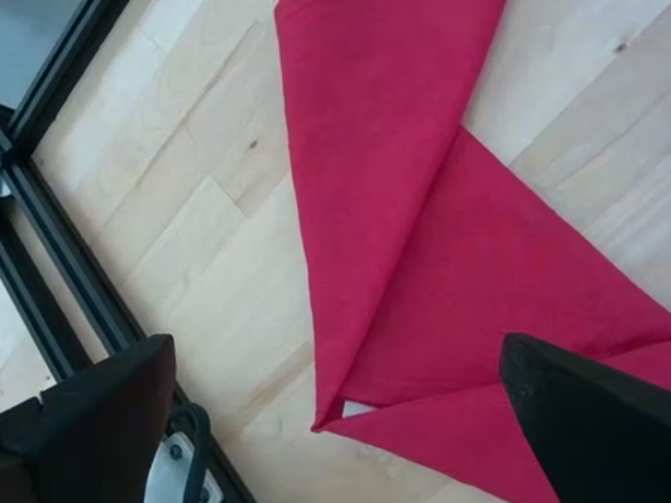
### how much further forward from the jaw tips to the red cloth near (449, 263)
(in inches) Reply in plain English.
That'd be 5.4 in.

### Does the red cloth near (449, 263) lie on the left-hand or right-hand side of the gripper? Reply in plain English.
That's right.

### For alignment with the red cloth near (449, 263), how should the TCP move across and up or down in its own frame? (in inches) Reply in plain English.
Move the gripper 2.6 in to the right and 0.9 in down.

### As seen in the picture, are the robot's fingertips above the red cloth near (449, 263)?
No.

